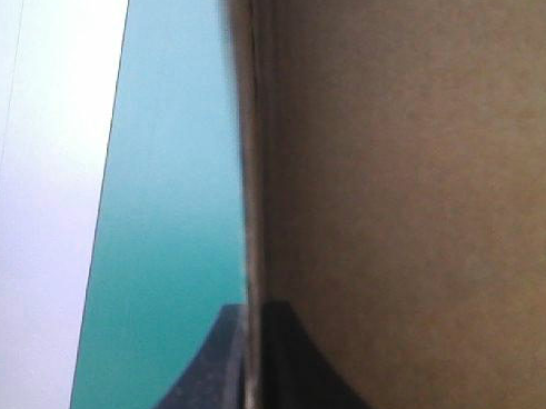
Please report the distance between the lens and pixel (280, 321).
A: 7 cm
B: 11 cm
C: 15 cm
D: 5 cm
B
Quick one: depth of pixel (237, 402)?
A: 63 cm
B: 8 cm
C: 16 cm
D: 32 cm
B
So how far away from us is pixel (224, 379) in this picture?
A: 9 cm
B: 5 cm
A
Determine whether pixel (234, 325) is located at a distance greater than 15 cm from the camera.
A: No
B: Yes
A
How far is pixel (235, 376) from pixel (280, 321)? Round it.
2 cm
